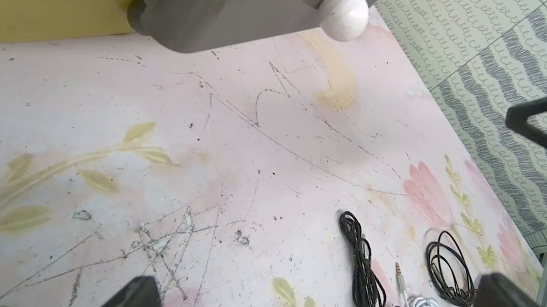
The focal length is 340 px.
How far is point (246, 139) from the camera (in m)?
0.329
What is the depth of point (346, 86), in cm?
51.6
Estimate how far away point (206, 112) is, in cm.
31.5
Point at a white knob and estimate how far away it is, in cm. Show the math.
Pixel: (342, 8)
Endpoints: (319, 13), (368, 13)
Apparent size = 368 - 319 = 49 px
Actual size ≈ 2.7 cm
Depth = focal length × actual size / apparent size = 340 × 2.7 / 49 = 18.7 cm
